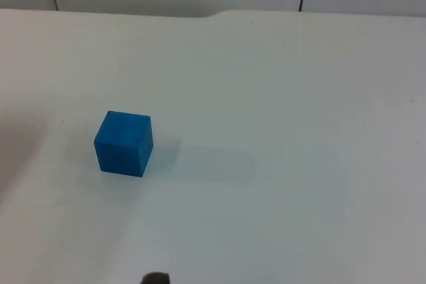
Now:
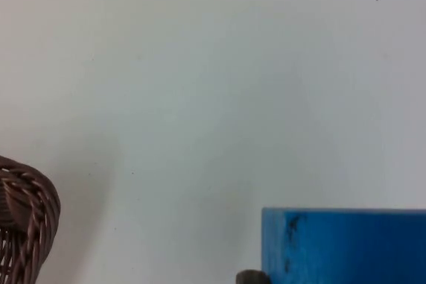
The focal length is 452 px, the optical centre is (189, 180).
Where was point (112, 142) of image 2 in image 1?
[44, 99]
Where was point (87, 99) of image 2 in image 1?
[27, 74]
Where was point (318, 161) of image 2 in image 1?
[205, 107]
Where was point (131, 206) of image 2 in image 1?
[56, 136]
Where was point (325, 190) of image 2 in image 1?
[209, 123]
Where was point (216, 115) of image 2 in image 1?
[129, 82]
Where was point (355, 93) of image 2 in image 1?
[233, 70]
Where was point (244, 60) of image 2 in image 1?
[153, 52]
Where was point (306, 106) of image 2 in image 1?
[197, 77]
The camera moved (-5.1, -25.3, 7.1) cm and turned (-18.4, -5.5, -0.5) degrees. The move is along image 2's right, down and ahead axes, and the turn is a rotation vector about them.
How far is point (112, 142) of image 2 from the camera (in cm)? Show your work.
Same point in image 1: (44, 99)
Lens distortion: small
Without the rotation = (44, 99) rotated by (18.4, 5.5, 0.5) degrees = (78, -63)
Parallax in y = -63 - 142 = -205 px
Pixels from centre = -63 - 180 = -243 px
Depth = (focal length × move down - pixels from centre × move ahead) / parallax = (452 × (-25.3) - (-243) × 7.1) / (-205) = (-11435.6 - (-1725.3)) / (-205) = -9710.3 / (-205) = 47.4 cm
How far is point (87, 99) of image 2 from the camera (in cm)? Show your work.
Same point in image 1: (27, 74)
Lens distortion: small
Without the rotation = (27, 74) rotated by (18.4, 5.5, 0.5) degrees = (58, -93)
Parallax in y = -93 - 99 = -192 px
Pixels from centre = -93 - 180 = -273 px
Depth = (focal length × move down - pixels from centre × move ahead) / parallax = (452 × (-25.3) - (-273) × 7.1) / (-192) = (-11435.6 - (-1938.3)) / (-192) = -9497.3 / (-192) = 49.5 cm
